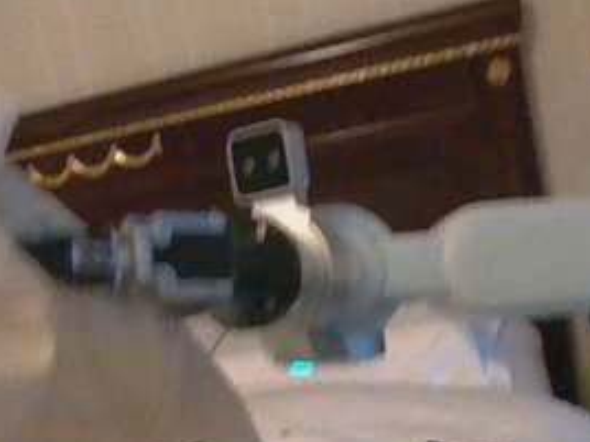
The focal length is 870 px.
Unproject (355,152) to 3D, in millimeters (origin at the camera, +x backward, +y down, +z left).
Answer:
(-1887, -145, -129)

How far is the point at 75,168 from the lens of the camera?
6.656 ft

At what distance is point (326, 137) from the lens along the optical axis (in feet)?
6.212

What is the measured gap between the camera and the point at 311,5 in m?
1.896

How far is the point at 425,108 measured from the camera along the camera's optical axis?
1.839 metres

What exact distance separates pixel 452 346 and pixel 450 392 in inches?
9.67

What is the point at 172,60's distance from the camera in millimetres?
1986

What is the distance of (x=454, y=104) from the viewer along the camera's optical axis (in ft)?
5.990

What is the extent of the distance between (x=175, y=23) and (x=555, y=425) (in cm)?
127.0

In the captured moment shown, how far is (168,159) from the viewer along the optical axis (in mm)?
1978

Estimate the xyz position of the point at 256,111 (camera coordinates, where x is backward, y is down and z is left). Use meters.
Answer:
(-1.922, -0.239, 0.086)

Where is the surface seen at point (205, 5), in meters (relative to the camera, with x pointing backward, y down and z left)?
(-1.944, -0.475, 0.198)

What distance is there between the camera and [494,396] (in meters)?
1.211

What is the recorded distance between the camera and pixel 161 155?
1978 mm
